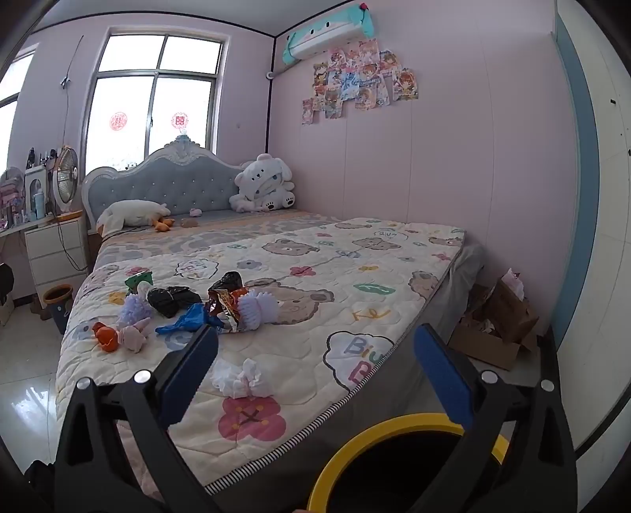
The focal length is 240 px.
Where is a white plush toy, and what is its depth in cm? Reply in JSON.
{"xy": [264, 184], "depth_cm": 228.5}
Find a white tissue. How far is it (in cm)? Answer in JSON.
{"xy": [235, 382], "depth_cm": 26.2}
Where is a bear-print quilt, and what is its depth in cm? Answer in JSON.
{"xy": [351, 285], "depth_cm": 63.4}
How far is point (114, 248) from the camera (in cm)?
90.0
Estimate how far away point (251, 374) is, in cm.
26.5
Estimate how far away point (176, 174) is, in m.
1.90
